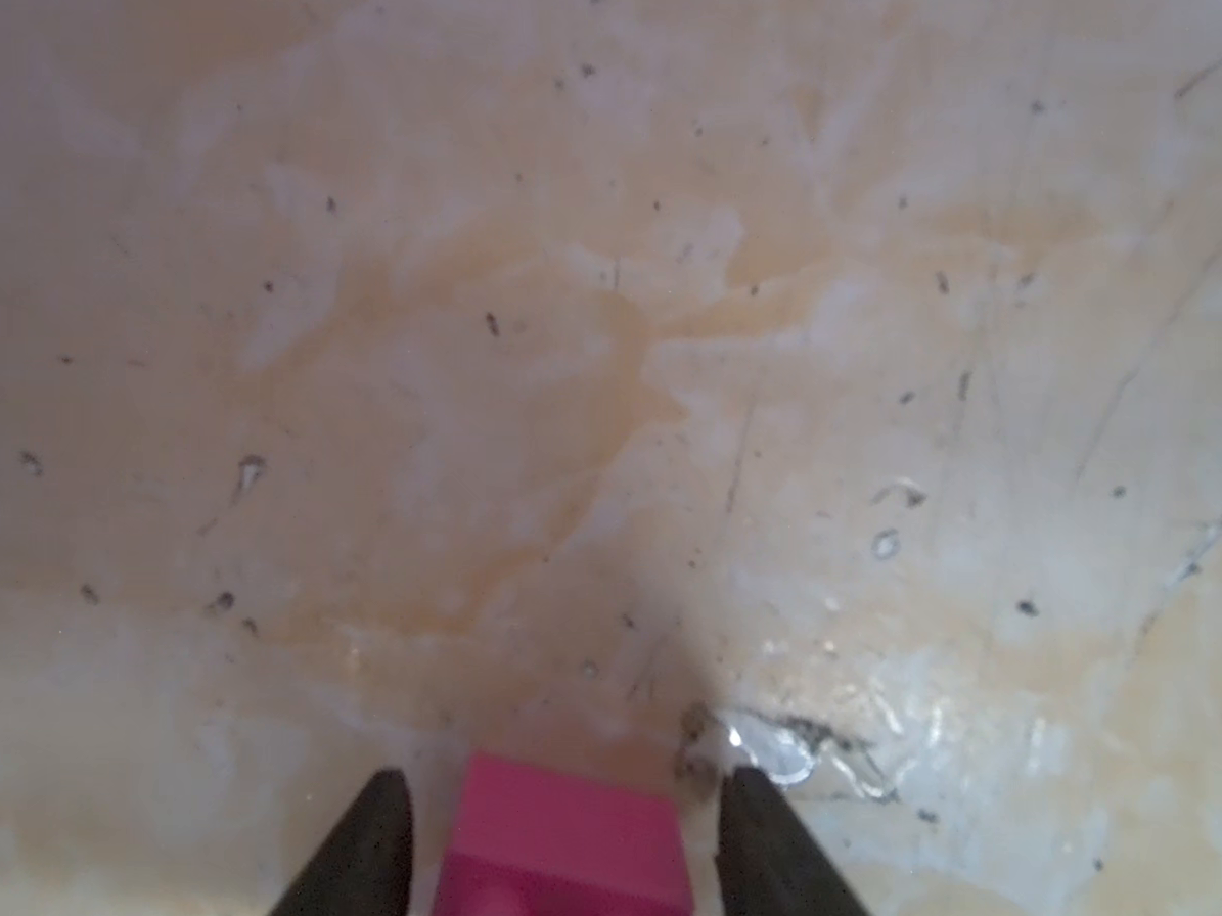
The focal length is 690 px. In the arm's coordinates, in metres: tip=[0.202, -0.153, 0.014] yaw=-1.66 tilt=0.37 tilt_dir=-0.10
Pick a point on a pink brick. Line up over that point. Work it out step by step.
Pink brick: at (559, 875)
Spot straight below the gripper: (559, 809)
Offset right in the image ≈ 0.000 m
Offset up in the image ≈ 0.000 m
Image right, in the arm's axes = (cos(yaw), sin(yaw)) = (cos(-1.66), sin(-1.66)) = (-0.089, -0.996)
Image up, in the arm's axes = (-sin(yaw), cos(yaw)) = (0.996, -0.089)
Move = offset right × image right + offset up × image up = 0.000 × (-0.089, -0.996) + 0.000 × (0.996, -0.089) = (0.000, 0.000) m
Goal = tip + move = (0.202, -0.153) + (0.000, 0.000) = (0.202, -0.153) m
Distance to move = √(0.000² + 0.000²) = 0.000 m
Already lined up (within 0.02 m)? 0.000 < 0.02, so yes
